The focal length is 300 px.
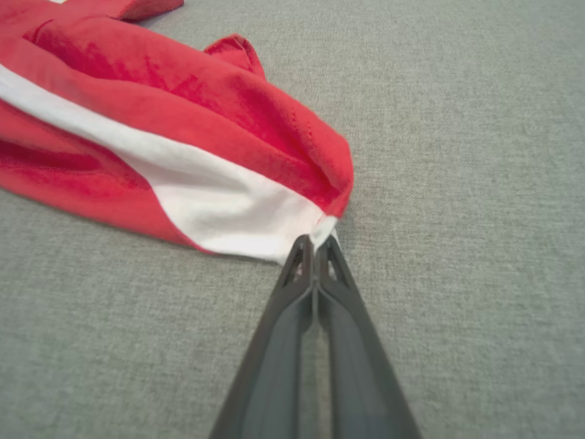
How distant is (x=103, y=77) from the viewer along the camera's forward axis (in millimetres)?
147

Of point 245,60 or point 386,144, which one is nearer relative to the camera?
point 386,144

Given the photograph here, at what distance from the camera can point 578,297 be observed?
90 millimetres

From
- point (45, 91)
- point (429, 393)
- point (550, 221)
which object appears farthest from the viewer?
point (45, 91)

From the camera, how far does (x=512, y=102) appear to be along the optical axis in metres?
0.141

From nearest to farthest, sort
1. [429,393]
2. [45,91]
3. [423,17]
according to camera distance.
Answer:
[429,393]
[45,91]
[423,17]

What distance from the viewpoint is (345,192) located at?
0.102 m

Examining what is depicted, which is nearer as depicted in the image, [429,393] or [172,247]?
[429,393]

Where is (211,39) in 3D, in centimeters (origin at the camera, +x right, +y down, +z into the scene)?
(-5.5, -12.3, 20.4)

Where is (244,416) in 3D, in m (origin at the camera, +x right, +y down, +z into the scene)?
(-0.008, 0.035, 0.053)

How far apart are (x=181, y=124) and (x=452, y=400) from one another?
0.399ft

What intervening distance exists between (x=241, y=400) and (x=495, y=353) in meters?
0.076

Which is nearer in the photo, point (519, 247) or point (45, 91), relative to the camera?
point (519, 247)

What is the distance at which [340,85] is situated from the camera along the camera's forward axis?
159 millimetres

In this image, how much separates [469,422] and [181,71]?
0.516 feet

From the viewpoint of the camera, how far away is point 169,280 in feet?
0.354

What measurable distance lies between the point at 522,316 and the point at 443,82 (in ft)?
0.399

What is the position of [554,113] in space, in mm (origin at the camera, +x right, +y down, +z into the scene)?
(126, -51, 135)

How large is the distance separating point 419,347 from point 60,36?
22.0 centimetres

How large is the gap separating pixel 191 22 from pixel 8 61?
0.130 meters

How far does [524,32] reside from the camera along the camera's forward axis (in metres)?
0.183

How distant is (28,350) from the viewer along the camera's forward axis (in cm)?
10.2

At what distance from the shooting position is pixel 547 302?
9.1 cm
